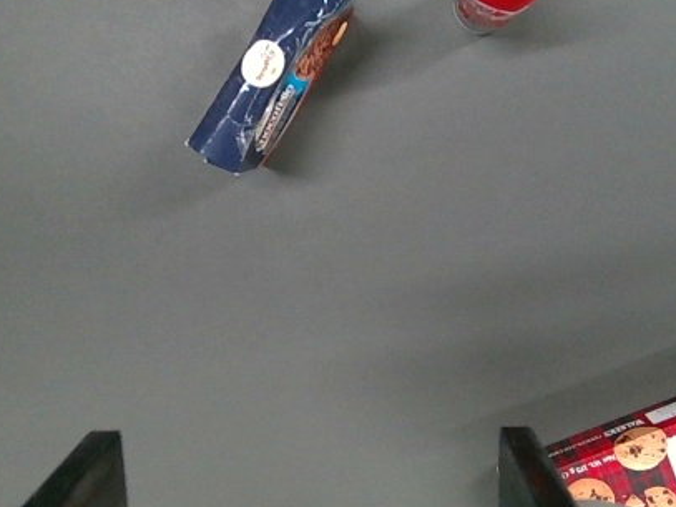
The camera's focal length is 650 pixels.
**Do you have the cookie box in sight? Return a boolean.**
True

